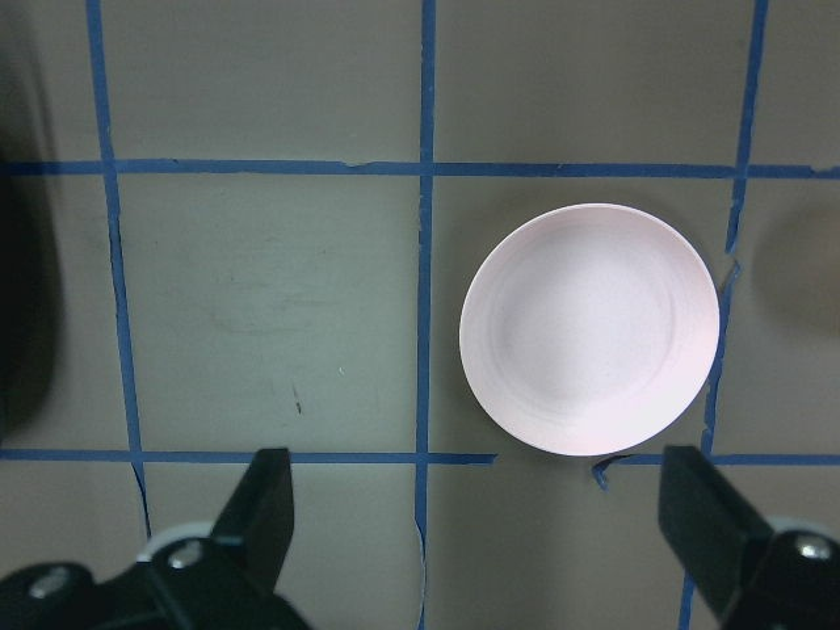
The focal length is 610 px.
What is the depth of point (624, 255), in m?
0.473
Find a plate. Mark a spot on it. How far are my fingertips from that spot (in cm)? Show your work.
Where the fingertips would meet: pixel (474, 461), depth ≈ 15.9 cm
Plate: pixel (591, 318), depth ≈ 48.6 cm
Forward = object depth − fingertip depth = 48.6 − 15.9 = 32.7 cm
Right of the fingertips ≈ 11.6 cm
Down from the fingertips ≈ -3.4 cm
Total distance = √(forward² + right² + down²) = √(32.7² + 11.6² + (-3.4)²) = 34.9 cm
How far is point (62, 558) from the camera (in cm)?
53.3
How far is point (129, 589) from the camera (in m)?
0.098
